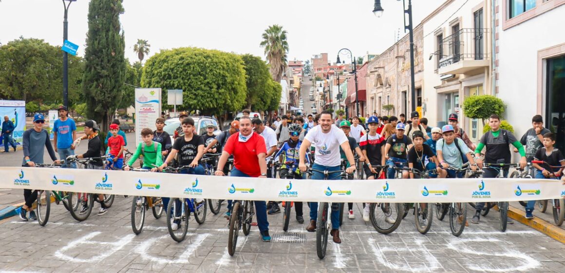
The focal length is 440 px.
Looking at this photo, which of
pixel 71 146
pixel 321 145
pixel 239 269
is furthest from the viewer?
pixel 71 146

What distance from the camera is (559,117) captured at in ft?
37.9

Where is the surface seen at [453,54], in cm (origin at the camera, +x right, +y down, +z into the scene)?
(672, -323, 1736)

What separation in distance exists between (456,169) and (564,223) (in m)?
1.87

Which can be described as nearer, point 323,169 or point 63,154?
point 323,169

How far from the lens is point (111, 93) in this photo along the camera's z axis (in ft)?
63.8

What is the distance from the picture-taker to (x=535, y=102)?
12141mm

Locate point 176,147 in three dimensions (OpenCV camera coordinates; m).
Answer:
(-1.76, 0.19, 7.31)

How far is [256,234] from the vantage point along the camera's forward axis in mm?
6949

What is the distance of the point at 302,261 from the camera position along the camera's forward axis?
5.56 m

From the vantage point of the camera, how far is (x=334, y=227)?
6.37 meters

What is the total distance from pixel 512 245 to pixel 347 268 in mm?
2620

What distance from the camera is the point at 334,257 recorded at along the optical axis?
225 inches

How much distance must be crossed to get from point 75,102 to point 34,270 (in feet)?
191

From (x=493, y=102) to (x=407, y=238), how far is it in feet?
28.1

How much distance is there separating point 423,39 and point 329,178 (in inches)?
683

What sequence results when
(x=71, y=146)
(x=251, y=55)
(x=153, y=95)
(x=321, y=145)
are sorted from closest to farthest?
(x=321, y=145) < (x=71, y=146) < (x=153, y=95) < (x=251, y=55)

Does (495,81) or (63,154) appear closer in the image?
(63,154)

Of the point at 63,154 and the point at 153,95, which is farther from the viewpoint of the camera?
the point at 153,95

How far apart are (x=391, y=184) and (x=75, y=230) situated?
198 inches

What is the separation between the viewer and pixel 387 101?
30609 mm

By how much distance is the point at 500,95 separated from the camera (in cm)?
1414

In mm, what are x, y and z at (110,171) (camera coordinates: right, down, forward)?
(-2667, 547, 6832)
